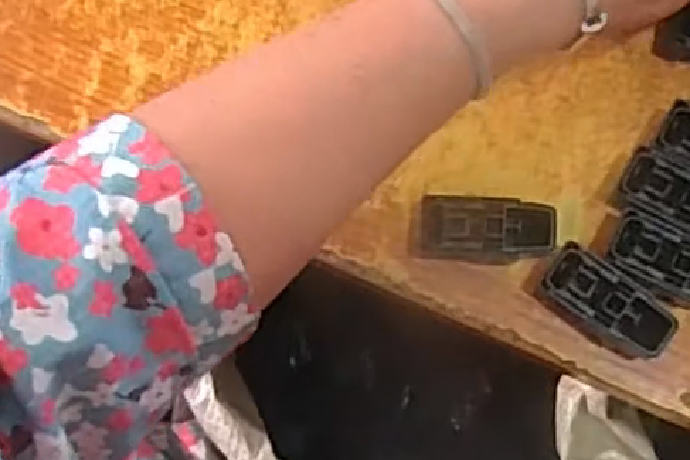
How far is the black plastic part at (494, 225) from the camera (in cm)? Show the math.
Opposite edges: (414, 228), (557, 232)
Physical size ≈ 5.4 cm
Size in the image = √((557 − 414)² + (232 − 228)²) = 143 px
Focal length ≈ 920 px
Distance from the camera = focal length × physical size ÷ size in the image = 920 × 5.4 ÷ 143 = 34.7 cm
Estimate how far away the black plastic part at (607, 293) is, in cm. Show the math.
Opposite edges: (547, 263), (665, 349)
Physical size ≈ 5.4 cm
Size in the image = √((665 − 547)² + (349 − 263)²) = 146 px
Distance from the camera = focal length × physical size ÷ size in the image = 920 × 5.4 ÷ 146 = 34.0 cm
